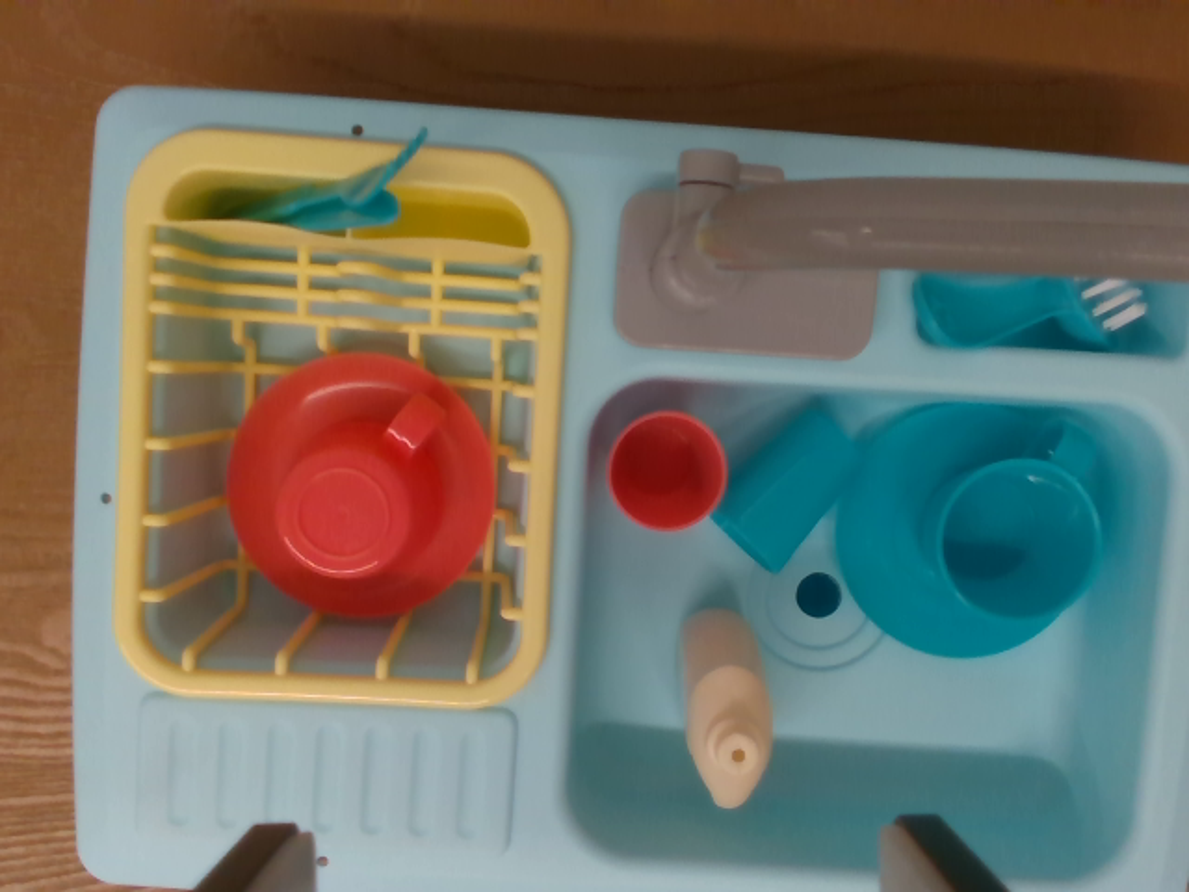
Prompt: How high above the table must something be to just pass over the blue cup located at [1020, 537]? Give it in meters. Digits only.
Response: 0.082

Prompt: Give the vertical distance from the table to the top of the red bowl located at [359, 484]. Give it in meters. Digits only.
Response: 0.090

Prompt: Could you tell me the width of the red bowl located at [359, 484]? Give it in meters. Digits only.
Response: 0.097

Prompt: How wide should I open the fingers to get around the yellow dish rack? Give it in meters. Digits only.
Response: 0.141

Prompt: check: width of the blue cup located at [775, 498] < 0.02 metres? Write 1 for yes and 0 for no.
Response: 0

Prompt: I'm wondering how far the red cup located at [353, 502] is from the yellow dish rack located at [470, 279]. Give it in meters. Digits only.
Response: 0.090

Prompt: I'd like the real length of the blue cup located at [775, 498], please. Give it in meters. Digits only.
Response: 0.058

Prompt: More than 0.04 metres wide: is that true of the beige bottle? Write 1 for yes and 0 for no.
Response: 0

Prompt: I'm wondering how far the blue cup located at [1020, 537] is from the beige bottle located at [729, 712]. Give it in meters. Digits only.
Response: 0.153

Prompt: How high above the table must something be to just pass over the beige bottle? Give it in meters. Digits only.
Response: 0.136

